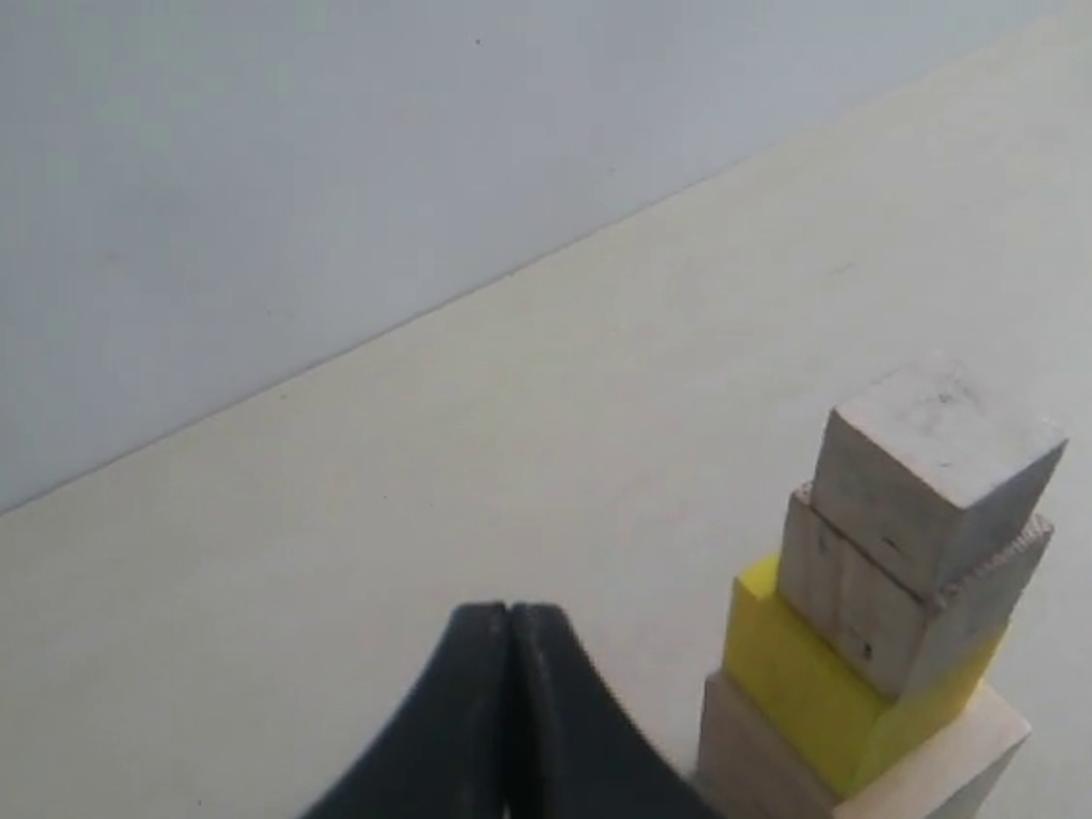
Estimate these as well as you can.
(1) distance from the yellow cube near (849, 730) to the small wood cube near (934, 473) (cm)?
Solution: 10.9 centimeters
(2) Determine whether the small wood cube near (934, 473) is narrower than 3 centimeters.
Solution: no
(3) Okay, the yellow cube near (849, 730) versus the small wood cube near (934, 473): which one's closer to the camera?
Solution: the small wood cube
